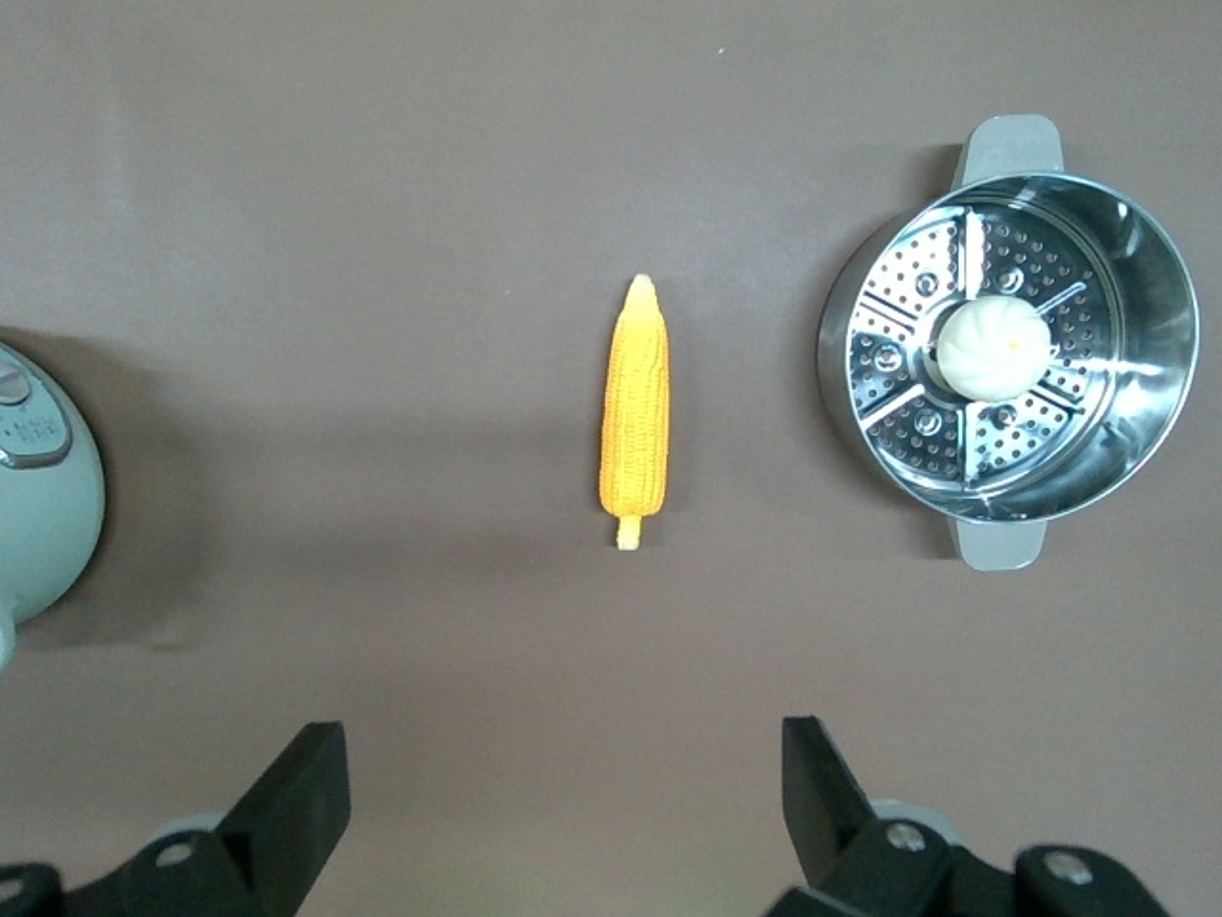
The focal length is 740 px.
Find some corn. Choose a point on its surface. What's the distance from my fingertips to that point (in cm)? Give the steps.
Where the fingertips would meet: pixel (566, 730), depth ≈ 16.4 cm
Corn: pixel (640, 417), depth ≈ 54.7 cm
Forward = object depth - fingertip depth = 54.7 - 16.4 = 38.3 cm
Right of the fingertips ≈ 2.9 cm
Down from the fingertips ≈ -9.2 cm
Distance = sqrt(forward^2 + right^2 + down^2) = sqrt(38.3^2 + 2.9^2 + (-9.2)^2) = 39.5 cm
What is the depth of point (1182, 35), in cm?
53.6
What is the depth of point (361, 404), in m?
0.592
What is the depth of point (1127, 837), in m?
0.648
